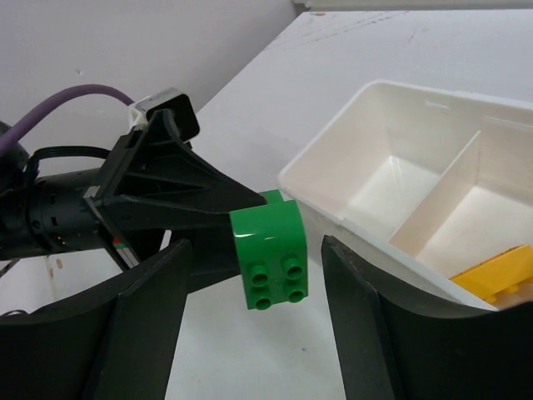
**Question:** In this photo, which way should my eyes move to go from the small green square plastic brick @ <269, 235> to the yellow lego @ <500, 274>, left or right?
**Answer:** Right.

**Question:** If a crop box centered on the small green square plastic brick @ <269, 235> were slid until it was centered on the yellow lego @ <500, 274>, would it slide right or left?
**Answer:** Right.

